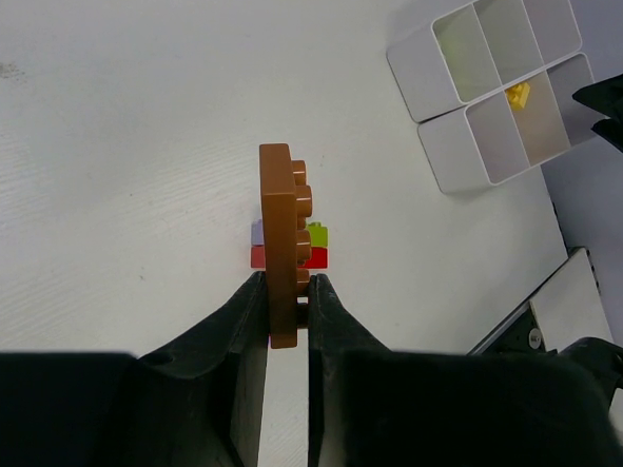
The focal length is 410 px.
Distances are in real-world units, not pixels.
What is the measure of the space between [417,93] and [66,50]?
35.1 centimetres

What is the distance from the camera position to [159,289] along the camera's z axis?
1.078ft

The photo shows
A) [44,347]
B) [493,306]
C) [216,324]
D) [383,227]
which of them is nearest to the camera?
[216,324]

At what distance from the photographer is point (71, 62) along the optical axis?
30.6 centimetres

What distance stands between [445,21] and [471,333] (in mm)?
369

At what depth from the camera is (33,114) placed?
0.290 meters

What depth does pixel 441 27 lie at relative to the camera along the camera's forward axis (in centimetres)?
45.5

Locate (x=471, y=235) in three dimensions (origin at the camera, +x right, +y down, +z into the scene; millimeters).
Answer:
(209, 3, 541)

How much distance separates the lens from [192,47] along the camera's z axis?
1.173ft

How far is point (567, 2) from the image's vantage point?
447mm

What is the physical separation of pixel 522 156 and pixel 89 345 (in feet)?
1.517

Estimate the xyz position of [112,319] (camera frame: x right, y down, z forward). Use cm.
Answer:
(-15.2, 6.6, 30.8)

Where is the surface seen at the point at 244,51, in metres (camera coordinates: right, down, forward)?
(-0.063, -0.171, 0.385)

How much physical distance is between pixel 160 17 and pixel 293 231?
31.8cm

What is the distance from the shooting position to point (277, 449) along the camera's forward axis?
14.70 inches

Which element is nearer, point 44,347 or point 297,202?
point 297,202

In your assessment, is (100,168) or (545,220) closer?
(100,168)

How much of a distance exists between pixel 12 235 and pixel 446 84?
41.9 centimetres

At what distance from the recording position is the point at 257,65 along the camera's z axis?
15.40 inches

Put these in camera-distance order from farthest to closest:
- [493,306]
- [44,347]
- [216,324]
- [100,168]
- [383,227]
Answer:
[493,306], [383,227], [100,168], [44,347], [216,324]

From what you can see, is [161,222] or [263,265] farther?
[263,265]

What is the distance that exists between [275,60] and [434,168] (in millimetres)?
230

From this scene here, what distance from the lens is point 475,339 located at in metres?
0.531
